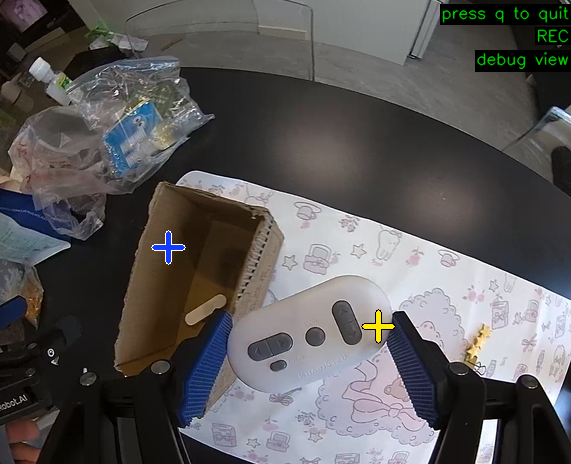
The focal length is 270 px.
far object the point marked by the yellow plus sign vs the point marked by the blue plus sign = The point marked by the blue plus sign
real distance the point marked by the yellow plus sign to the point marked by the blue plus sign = 235mm
